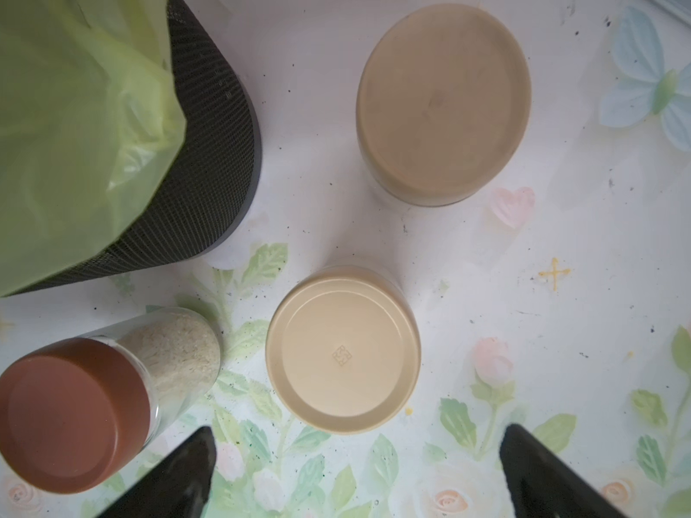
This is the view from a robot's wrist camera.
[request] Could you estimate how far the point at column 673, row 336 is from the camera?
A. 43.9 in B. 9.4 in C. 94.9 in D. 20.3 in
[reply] B
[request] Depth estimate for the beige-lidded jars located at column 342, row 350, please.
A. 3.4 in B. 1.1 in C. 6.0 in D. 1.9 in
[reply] C
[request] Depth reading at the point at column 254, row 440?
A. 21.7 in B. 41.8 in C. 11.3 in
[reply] C
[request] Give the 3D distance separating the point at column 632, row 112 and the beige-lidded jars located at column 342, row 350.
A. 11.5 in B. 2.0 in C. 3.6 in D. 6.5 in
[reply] A
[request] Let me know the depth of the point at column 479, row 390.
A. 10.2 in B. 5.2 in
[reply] A
